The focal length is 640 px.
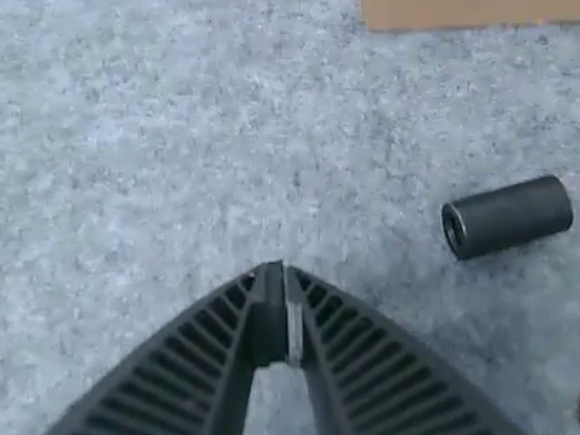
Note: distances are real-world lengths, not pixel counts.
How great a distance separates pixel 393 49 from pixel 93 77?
11.3 centimetres

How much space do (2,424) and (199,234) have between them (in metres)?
0.074

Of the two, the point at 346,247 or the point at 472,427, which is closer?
the point at 472,427

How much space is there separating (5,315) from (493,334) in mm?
143

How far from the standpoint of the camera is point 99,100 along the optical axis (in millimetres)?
238

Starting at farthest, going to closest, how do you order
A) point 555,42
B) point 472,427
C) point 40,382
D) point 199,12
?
point 199,12 > point 555,42 > point 40,382 > point 472,427

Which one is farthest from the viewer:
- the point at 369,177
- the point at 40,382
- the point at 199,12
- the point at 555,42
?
the point at 199,12

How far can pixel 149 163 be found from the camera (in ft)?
0.729

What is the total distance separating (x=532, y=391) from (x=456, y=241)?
1.81 inches

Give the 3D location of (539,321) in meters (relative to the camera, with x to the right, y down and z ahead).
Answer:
(0.071, 0.030, 0.183)

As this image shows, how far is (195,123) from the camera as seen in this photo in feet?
0.751

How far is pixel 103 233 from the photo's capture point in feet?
0.689

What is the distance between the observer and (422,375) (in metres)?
0.096

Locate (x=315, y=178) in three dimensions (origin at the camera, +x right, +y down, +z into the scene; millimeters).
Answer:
(8, -13, 213)

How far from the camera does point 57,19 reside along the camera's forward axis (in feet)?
0.856

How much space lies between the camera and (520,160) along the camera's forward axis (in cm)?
20.9

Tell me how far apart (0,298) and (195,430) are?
13.5cm

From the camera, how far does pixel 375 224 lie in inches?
7.97

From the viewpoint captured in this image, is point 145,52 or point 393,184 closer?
point 393,184

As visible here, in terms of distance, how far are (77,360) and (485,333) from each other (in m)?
0.116

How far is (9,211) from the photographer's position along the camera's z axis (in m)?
0.217

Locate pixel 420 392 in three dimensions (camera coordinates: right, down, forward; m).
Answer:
(0.019, 0.025, 0.093)

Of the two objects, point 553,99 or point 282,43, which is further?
point 282,43
